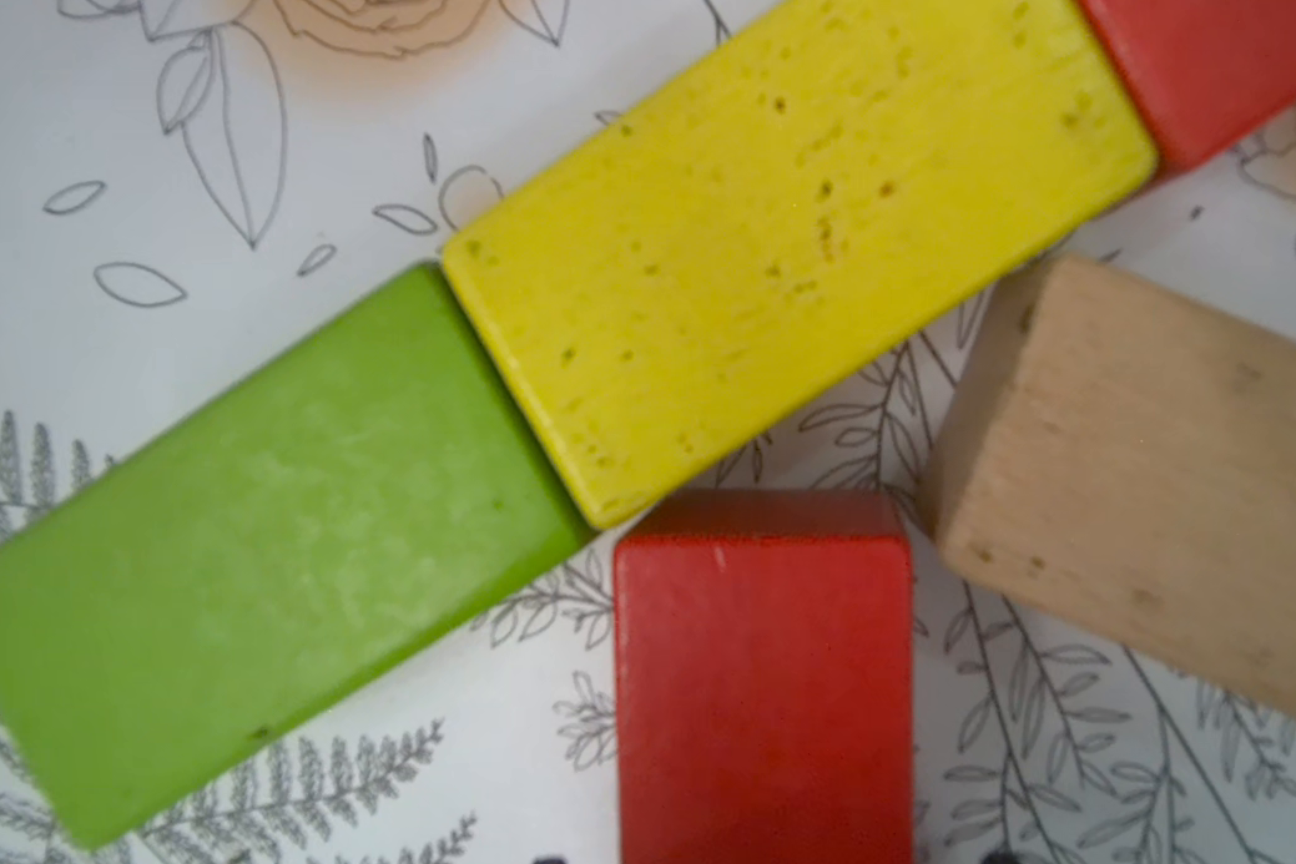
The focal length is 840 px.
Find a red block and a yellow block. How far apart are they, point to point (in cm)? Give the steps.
Red block: at (766, 708), depth ≈ 8.0 cm
Yellow block: at (797, 191), depth ≈ 7.7 cm
Difference in the image plane ≈ 4.5 cm
Depth difference = 8.0 - 7.7 = 0.3 cm
Straight-line distance = √(difference in the image plane² + depth difference²) = √(4.5² + 0.3²) = 4.5 cm
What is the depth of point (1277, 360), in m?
0.075
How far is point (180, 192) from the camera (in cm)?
11.1
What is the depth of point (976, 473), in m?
0.078
